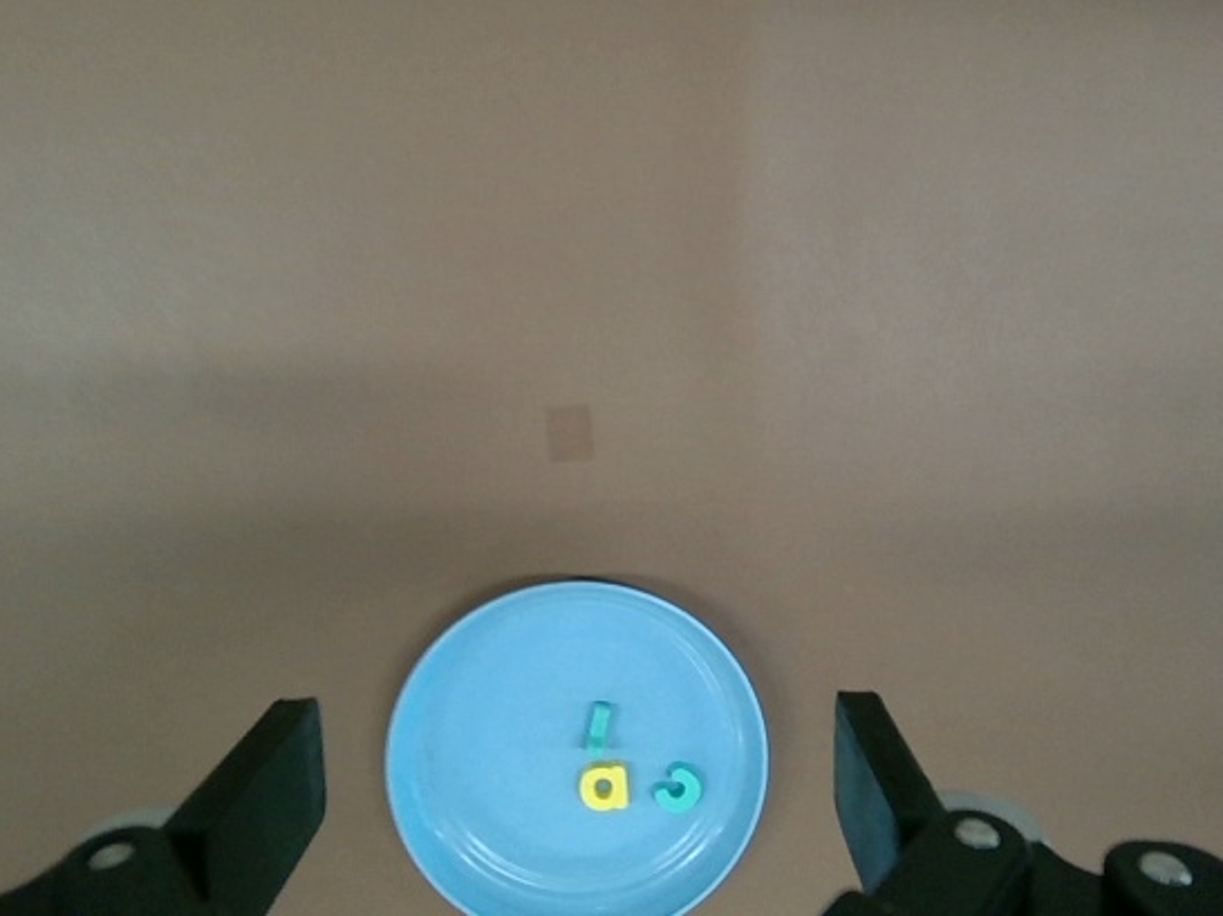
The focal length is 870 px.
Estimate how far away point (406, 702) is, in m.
0.448
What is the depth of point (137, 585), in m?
0.463
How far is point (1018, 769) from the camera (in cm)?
48.9
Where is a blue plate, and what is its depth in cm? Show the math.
Location: (579, 769)
Edge pixels: (388, 749), (767, 749)
Apparent span = 767 - 388 = 379 px
Real span ≈ 19.9 cm
Distance = focal length * real span / apparent span = 870 * 19.9 / 379 = 45.7 cm
